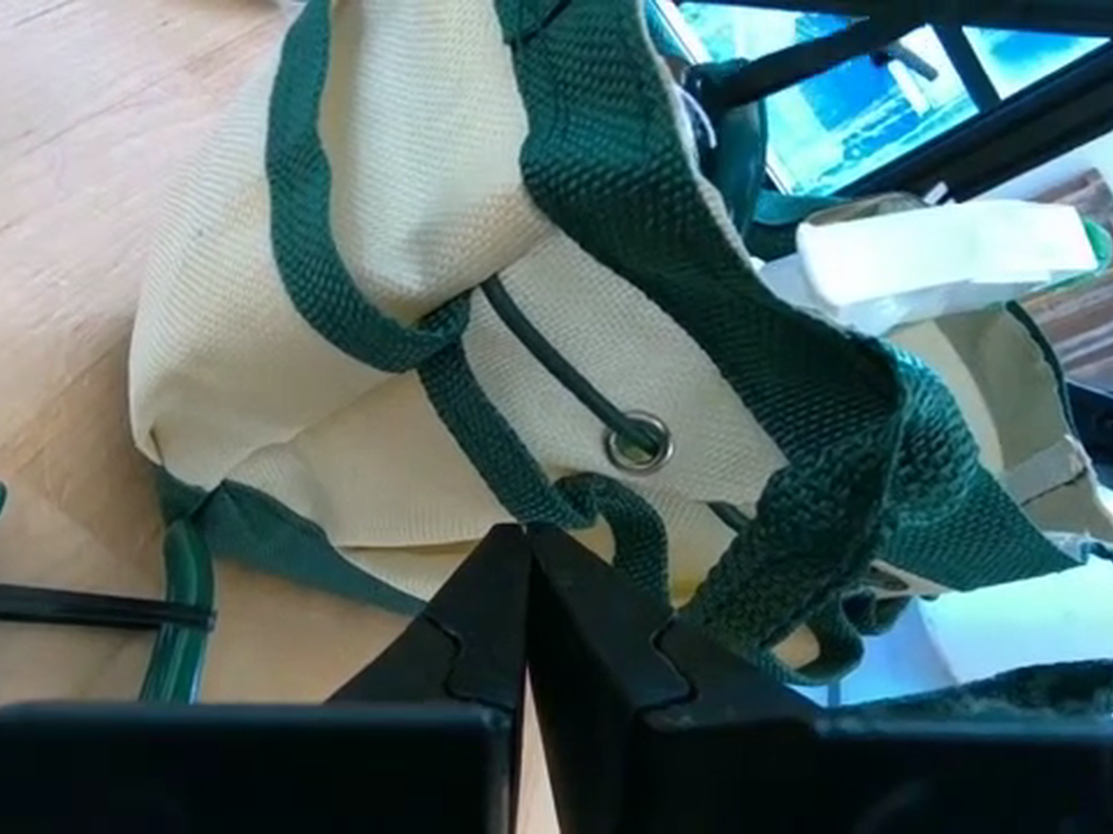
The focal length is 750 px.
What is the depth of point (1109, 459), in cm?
51.9
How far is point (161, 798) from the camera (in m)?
0.036
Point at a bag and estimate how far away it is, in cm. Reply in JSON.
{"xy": [467, 337], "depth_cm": 11.3}
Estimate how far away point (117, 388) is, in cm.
18.1
